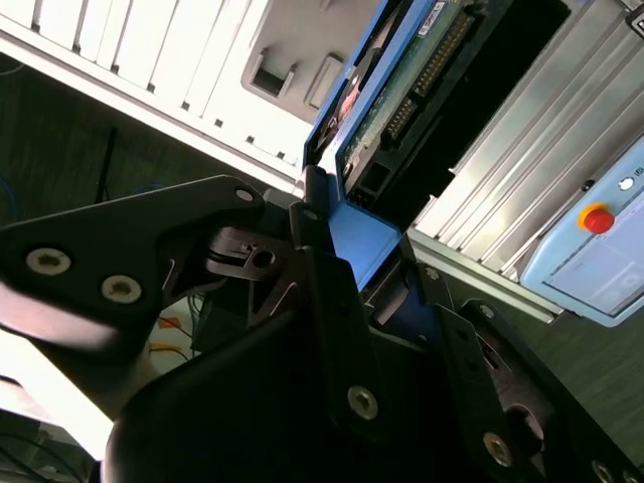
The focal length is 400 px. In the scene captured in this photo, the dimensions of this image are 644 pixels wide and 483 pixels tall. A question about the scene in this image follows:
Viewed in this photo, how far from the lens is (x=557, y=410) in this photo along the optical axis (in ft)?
0.315

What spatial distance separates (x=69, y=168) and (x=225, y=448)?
1.531 metres

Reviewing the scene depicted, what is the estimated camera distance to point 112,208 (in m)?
0.084

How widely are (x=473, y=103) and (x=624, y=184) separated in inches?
18.01

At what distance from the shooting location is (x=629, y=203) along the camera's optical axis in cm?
47.6

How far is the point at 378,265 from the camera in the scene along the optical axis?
0.141 metres

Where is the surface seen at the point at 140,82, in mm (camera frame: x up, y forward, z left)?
(171, 429, 197)

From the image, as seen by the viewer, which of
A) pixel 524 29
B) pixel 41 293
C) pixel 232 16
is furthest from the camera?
pixel 232 16

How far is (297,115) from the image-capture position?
441 mm

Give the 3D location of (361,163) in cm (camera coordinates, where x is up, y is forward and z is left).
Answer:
(2.6, 13.9, -1.4)

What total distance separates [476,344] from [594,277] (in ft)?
1.832

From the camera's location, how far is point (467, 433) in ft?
0.240

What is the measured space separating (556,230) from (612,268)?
0.124m

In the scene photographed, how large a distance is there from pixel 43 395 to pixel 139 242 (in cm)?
3.1

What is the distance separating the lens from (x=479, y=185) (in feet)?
1.649

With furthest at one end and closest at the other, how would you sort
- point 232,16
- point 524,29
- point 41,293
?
point 232,16, point 524,29, point 41,293

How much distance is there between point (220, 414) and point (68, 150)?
1502mm

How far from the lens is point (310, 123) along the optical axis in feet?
1.469

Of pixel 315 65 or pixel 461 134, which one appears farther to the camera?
pixel 315 65

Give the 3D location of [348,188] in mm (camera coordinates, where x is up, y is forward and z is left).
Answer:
(18, 140, -10)

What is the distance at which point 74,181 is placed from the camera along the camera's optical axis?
134.4 cm

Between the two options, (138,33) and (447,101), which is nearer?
(447,101)
